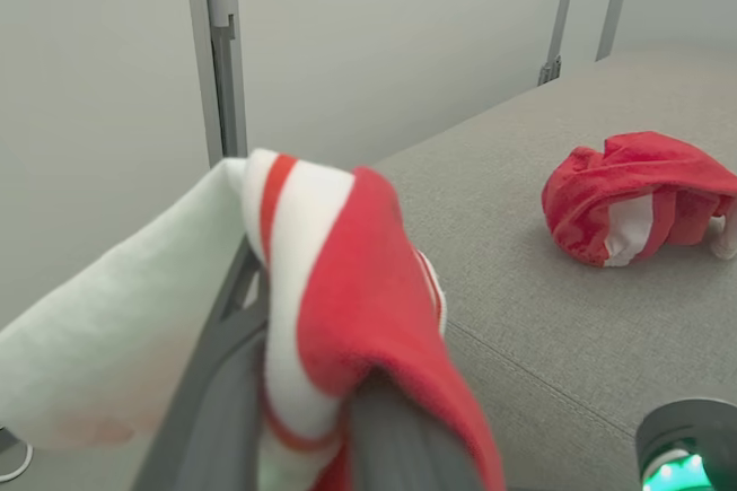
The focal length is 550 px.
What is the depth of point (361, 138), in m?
1.053
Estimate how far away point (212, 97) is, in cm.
76.8
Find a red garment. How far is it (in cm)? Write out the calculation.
Pixel: (637, 198)
Opposite edges: (645, 133), (654, 252)
Size in the image = √((654 - 645)² + (252 - 133)²) = 119 px
Actual size ≈ 9.4 cm
Depth = focal length · actual size / size in the image = 550 · 9.4 / 119 = 43.4 cm
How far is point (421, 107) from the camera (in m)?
1.159
